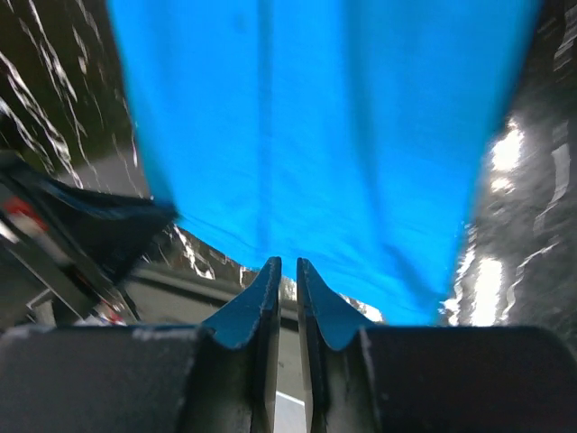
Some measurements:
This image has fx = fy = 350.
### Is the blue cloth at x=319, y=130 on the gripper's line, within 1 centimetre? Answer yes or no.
no

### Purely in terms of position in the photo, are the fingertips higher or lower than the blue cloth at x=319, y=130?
lower

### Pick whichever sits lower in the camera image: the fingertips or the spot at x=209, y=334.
the spot at x=209, y=334

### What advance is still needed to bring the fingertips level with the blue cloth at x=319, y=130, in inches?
3.1 inches

